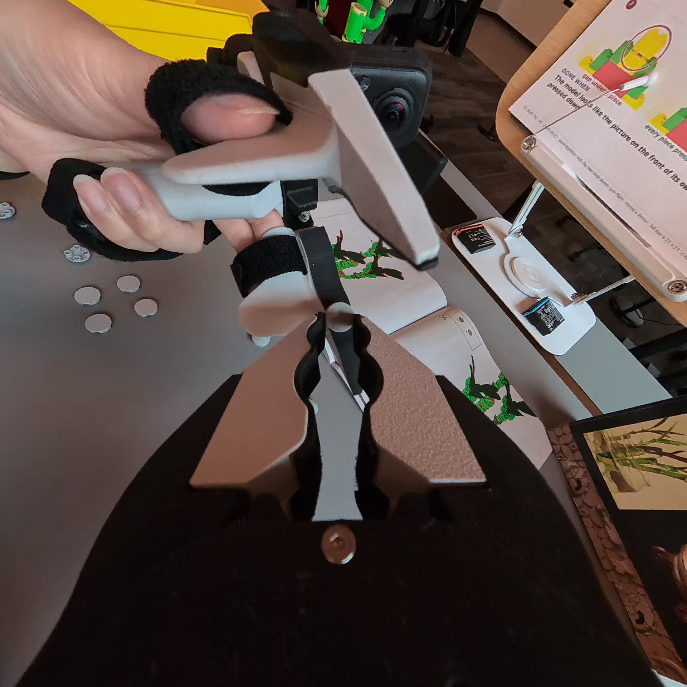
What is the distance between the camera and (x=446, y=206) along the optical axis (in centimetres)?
45.9

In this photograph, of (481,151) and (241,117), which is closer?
(241,117)

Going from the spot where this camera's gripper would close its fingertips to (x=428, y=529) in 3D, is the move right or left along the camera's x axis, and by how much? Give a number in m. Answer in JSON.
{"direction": "right", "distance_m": 0.017}

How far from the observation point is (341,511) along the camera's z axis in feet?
0.702

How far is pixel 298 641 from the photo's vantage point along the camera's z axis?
0.131 ft

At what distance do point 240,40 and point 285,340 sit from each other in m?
0.153

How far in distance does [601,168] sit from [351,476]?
0.363m

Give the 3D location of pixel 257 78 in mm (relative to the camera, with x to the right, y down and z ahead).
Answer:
(-34, -104, 113)

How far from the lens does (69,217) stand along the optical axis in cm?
12.1

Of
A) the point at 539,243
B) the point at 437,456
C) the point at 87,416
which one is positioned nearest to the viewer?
the point at 437,456

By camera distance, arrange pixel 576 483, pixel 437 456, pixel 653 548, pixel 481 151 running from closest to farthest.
pixel 437 456
pixel 653 548
pixel 576 483
pixel 481 151

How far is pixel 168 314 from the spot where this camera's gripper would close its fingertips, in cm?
16.8

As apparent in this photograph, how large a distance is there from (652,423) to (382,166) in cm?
31.2

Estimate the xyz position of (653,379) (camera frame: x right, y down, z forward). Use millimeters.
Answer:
(455, 53, 423)

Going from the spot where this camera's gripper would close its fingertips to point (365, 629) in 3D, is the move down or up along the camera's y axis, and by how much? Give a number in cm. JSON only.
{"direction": "down", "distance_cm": 5.4}

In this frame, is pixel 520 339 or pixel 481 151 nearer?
pixel 520 339

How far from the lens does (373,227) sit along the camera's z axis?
7.1 cm

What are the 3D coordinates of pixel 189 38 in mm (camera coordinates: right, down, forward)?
(-163, -321, 304)

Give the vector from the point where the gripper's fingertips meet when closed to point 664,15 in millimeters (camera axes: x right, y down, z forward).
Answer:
(267, -257, 85)

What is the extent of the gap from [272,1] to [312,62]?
3.584 meters

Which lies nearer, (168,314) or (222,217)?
(222,217)

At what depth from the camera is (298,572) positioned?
0.154ft

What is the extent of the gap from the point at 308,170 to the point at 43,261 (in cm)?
27.3

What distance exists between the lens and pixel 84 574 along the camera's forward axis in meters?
0.050

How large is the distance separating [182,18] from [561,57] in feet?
1.234

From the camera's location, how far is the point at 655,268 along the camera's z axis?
0.829ft

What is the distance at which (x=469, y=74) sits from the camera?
11.016ft
